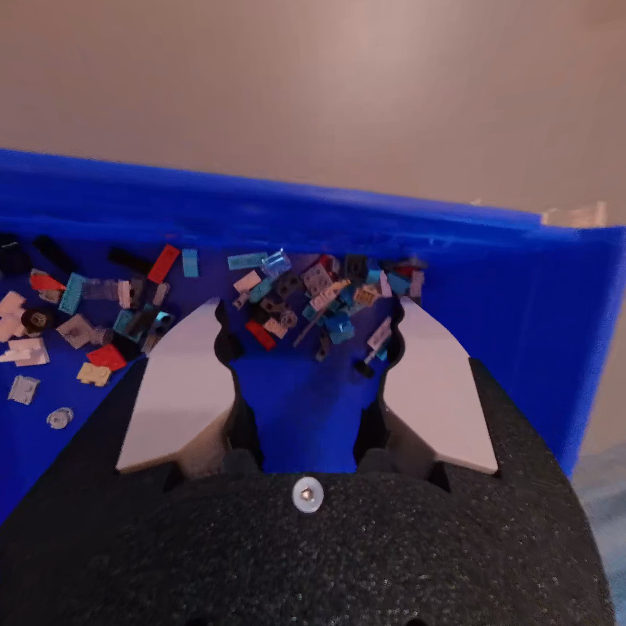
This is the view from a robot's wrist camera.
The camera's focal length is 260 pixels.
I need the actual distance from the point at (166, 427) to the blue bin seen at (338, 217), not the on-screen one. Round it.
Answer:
Straight line: 8 cm.
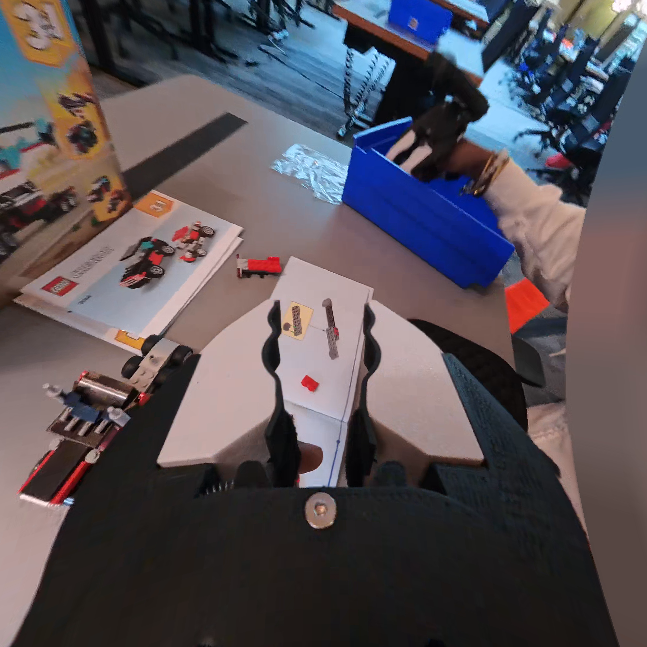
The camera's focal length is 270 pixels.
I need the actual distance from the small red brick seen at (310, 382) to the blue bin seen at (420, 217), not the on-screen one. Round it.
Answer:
Straight line: 31 cm.
